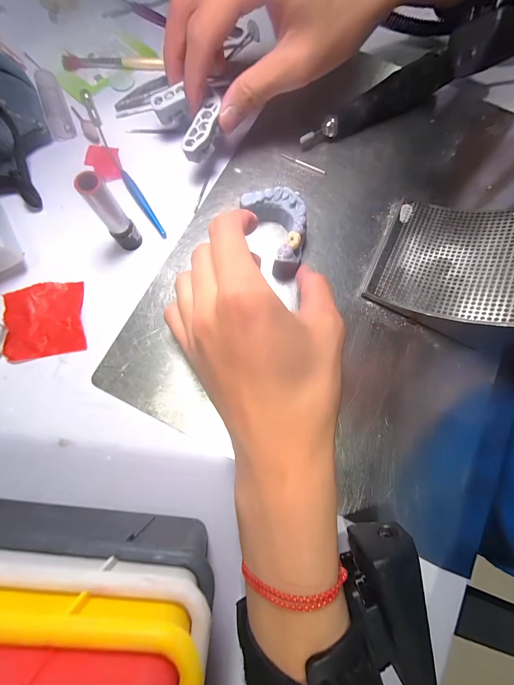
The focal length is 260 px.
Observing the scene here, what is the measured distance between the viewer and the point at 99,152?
231 mm

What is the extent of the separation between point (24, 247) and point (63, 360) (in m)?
0.10

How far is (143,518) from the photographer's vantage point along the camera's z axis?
15.8cm

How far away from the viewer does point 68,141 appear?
23.3 cm

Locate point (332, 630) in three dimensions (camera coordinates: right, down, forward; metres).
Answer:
(0.032, 0.122, 0.111)

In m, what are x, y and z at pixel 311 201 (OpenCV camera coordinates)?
(0.046, -0.121, 0.225)

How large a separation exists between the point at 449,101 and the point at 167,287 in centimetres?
33.0

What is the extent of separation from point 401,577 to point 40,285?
295 mm

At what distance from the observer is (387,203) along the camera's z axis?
226mm

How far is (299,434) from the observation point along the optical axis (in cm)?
12.2

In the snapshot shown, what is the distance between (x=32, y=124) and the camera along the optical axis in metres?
0.21

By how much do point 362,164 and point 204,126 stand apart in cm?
14.0

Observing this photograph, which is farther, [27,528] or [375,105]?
[375,105]

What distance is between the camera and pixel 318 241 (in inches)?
8.46

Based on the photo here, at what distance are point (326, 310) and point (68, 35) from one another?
38.7 centimetres

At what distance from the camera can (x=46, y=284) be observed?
0.648 feet

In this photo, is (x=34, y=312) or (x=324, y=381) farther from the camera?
(x=34, y=312)

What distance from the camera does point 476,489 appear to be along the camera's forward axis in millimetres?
202

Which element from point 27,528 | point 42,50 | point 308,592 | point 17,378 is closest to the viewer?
point 308,592

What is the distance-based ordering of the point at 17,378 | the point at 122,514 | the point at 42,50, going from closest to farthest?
the point at 122,514 → the point at 17,378 → the point at 42,50

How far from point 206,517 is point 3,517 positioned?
10.8 centimetres

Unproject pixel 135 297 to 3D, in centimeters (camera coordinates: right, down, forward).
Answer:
(-9.4, -3.5, 20.2)
